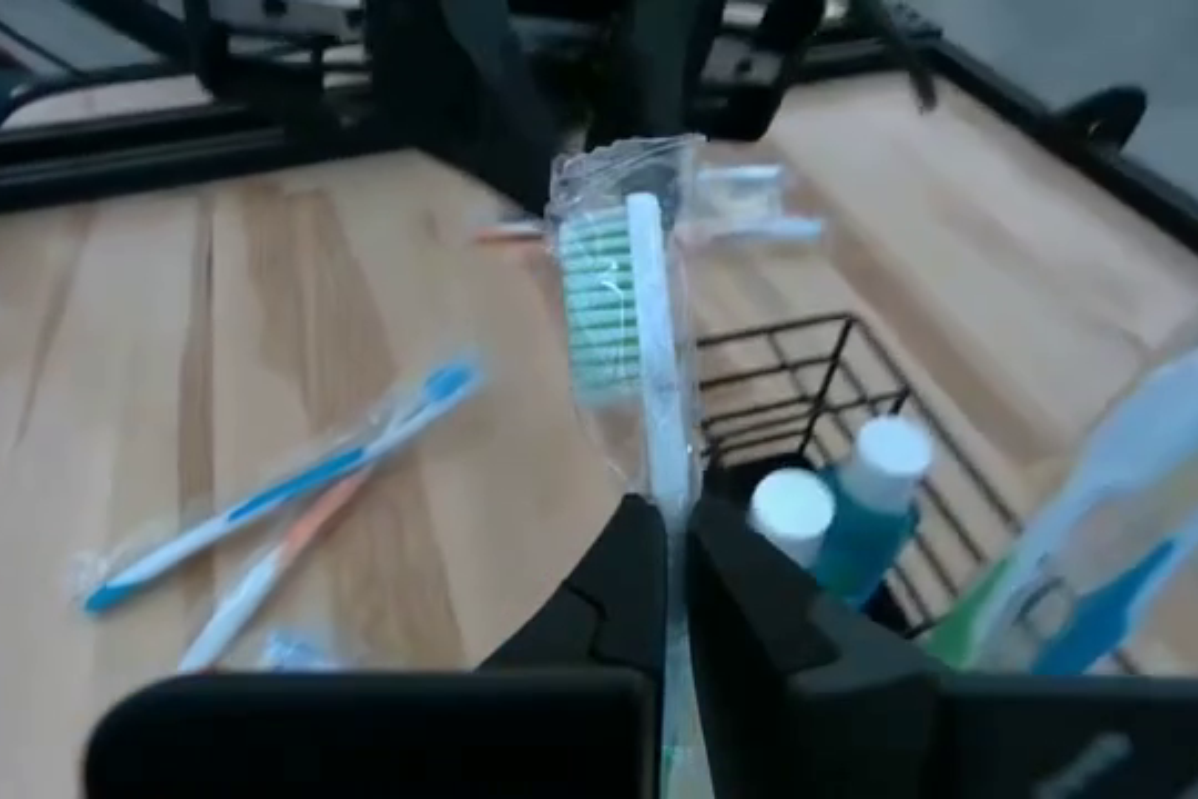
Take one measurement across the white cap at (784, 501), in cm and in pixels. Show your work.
True size ≈ 2.2 cm
Endpoints: (762, 483), (824, 533)
Apparent size = √((824 - 762)² + (533 - 483)²) = 80 px
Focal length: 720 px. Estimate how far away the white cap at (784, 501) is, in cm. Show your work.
Distance from the camera = focal length · true size / apparent size = 720 · 2.2 / 80 = 19.8 cm
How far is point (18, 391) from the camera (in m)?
0.358
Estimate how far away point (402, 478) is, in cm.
33.0
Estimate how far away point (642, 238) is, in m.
0.125
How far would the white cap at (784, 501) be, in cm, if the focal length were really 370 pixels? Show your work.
Distance from the camera = focal length · true size / apparent size = 370 · 2.2 / 80 = 10.2 cm
